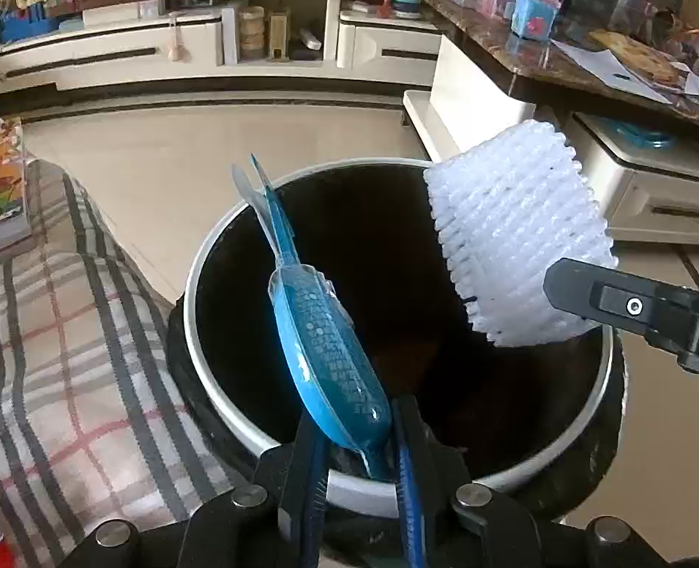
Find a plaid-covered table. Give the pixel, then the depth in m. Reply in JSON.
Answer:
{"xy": [60, 350], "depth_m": 0.181}

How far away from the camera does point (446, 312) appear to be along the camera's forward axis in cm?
30.9

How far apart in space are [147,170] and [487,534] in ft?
4.37

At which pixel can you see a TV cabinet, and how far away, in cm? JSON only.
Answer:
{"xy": [206, 42], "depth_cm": 134.9}

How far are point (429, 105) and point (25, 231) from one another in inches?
49.12

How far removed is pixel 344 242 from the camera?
0.923 feet

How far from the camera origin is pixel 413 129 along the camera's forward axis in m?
1.41

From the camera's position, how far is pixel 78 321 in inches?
7.65

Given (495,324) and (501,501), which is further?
(495,324)

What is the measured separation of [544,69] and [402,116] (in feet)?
2.70

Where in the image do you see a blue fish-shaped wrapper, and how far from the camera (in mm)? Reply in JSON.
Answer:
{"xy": [323, 350], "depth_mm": 104}

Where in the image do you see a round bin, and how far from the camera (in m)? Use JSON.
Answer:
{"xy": [236, 423], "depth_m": 0.150}

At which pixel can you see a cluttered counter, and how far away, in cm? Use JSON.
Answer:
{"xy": [610, 58], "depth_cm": 84.4}

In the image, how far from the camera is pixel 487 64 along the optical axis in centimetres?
76.7

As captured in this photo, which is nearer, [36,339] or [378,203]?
[36,339]

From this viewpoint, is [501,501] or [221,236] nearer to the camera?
[501,501]

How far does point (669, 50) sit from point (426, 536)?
1.66 metres

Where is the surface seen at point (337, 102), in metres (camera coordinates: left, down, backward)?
(0.044, -0.643, -1.516)

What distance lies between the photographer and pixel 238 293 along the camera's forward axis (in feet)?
0.71

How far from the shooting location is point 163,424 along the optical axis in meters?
0.16

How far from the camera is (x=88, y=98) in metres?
1.42

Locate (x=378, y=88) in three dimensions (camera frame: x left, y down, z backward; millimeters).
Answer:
(-101, -698, -1511)
